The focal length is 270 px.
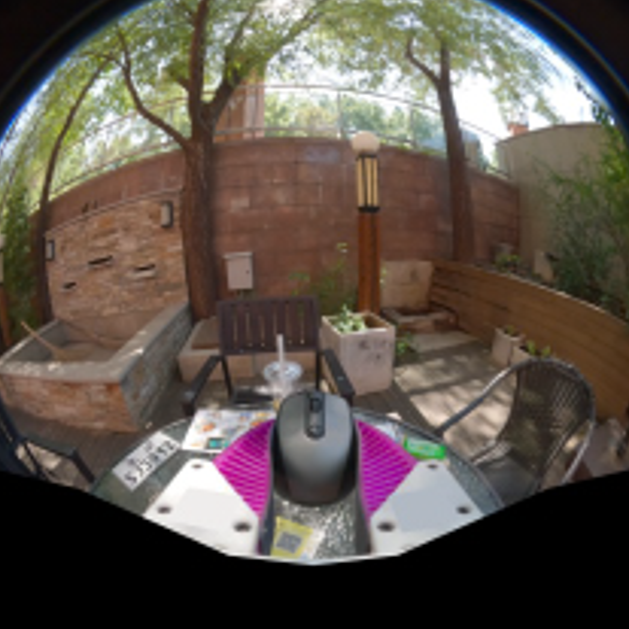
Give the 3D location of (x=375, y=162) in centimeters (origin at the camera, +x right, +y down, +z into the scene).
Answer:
(51.7, -130.0, 196.2)

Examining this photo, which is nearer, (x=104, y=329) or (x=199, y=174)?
(x=199, y=174)

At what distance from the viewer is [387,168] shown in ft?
10.629

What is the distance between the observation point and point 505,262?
2790 mm

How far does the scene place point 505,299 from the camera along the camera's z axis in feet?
7.403

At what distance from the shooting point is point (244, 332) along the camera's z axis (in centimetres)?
122.7

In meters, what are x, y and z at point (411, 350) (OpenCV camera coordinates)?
(1.005, 0.370, 2.608)

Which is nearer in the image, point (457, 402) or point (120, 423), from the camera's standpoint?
point (120, 423)

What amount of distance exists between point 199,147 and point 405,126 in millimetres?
2959

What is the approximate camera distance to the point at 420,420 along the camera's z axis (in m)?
1.559

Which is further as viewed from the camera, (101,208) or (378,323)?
(101,208)

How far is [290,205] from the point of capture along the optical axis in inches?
125.44

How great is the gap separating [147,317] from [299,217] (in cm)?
235.8

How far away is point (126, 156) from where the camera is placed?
8.241 feet

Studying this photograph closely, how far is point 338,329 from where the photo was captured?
1.862 meters

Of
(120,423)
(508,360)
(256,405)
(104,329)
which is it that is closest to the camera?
(256,405)

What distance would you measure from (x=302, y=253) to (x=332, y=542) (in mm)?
3319

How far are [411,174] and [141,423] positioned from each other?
4283 mm

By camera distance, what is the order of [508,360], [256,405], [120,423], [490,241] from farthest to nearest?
[490,241] → [508,360] → [120,423] → [256,405]

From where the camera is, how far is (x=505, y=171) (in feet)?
11.962

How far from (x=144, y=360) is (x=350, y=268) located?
9.058 feet

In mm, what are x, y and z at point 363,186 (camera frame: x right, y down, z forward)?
(412, -1087, 2054)

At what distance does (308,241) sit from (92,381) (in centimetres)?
289.3
